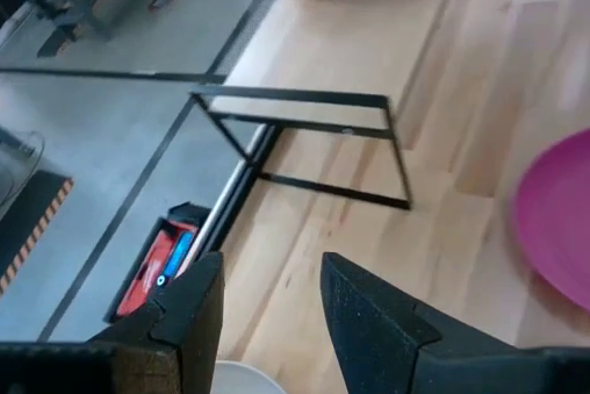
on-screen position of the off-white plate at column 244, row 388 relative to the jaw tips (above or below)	below
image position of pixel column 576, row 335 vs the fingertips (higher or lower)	lower
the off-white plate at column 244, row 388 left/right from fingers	0.9 cm to the left
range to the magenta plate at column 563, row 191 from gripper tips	37.6 cm
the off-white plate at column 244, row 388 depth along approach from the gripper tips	20.6 cm
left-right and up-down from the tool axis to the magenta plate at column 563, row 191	28.9 cm to the right and 5.1 cm down
